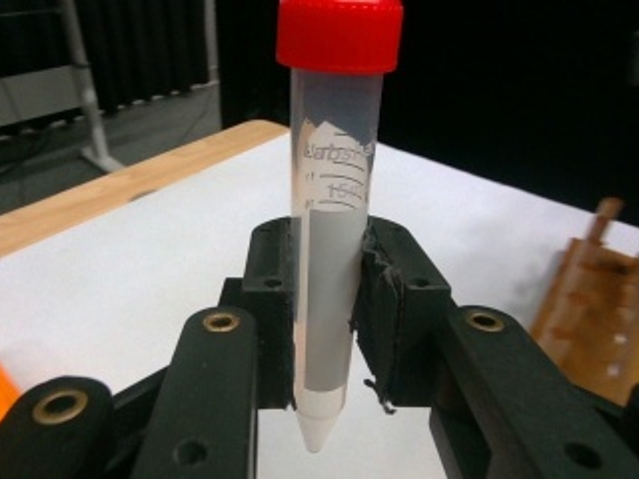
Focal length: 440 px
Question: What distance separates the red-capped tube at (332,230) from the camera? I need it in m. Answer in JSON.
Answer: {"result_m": 0.077}

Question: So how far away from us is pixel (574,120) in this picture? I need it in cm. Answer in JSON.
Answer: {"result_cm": 79.2}

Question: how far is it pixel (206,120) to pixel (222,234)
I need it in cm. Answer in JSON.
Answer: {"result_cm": 193.0}

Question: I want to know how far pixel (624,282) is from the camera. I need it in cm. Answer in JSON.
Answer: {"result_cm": 33.5}

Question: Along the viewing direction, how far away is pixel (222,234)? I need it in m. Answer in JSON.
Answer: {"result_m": 0.362}

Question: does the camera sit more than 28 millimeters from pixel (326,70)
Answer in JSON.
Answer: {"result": true}

